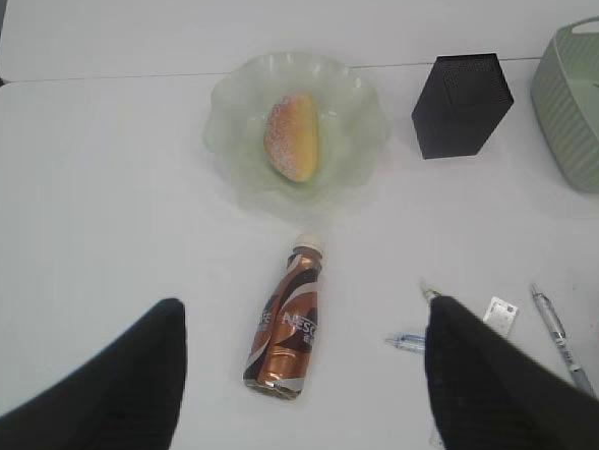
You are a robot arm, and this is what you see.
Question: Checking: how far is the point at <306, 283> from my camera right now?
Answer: It's 0.511 m away.

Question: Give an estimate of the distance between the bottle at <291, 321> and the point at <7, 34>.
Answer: Looks like 0.568 m.

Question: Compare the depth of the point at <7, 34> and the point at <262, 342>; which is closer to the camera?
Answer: The point at <262, 342> is closer.

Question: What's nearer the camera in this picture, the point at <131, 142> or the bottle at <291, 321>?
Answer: The bottle at <291, 321>, it seems.

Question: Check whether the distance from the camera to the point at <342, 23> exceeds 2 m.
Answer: No

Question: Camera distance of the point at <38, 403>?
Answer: Roughly 0.077 m from the viewpoint.

